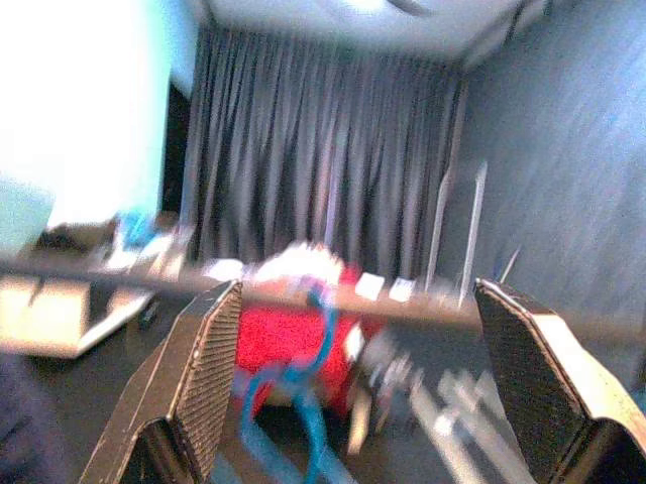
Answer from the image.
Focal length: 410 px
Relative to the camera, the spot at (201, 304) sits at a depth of nine centimetres.
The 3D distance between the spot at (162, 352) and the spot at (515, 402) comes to eight centimetres.
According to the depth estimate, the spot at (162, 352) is eight centimetres from the camera.
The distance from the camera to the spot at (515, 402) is nine centimetres.
